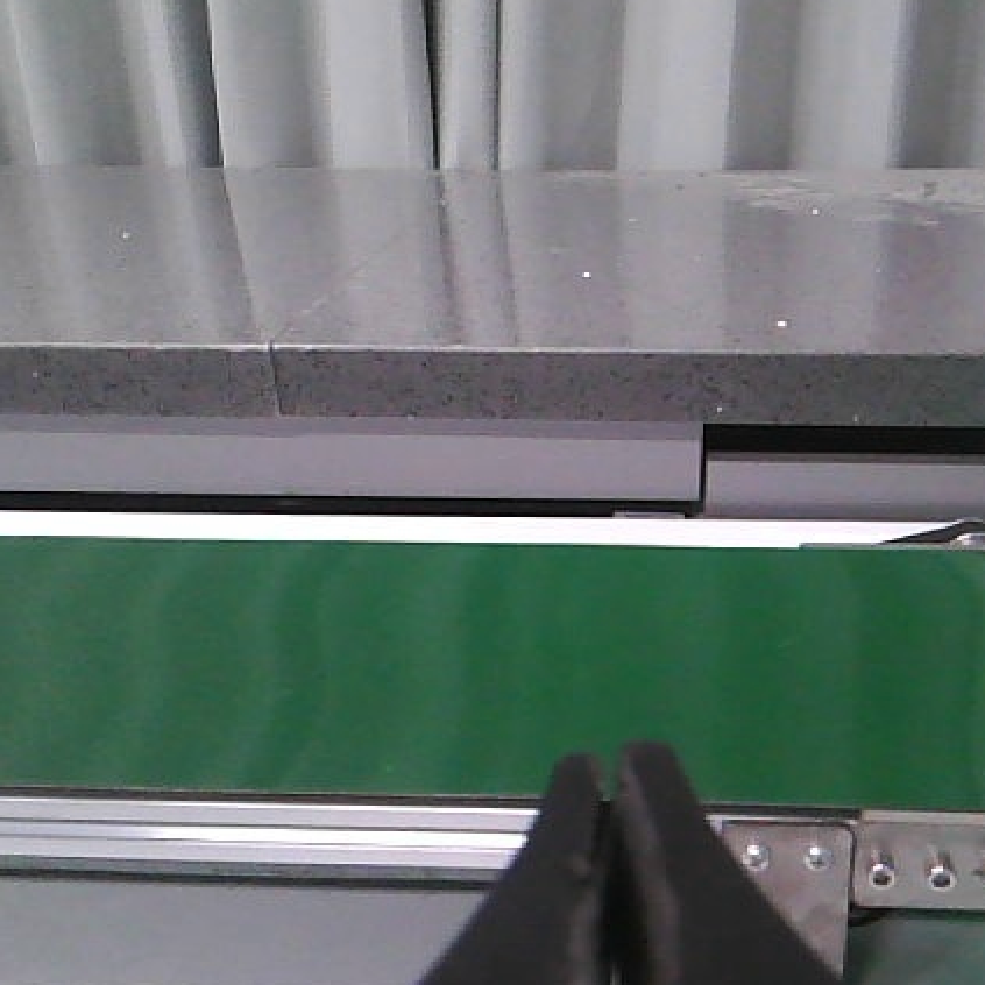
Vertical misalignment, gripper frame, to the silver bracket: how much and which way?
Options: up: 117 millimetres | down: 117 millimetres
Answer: down: 117 millimetres
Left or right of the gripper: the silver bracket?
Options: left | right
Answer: right
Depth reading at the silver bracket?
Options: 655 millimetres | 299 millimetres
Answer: 299 millimetres
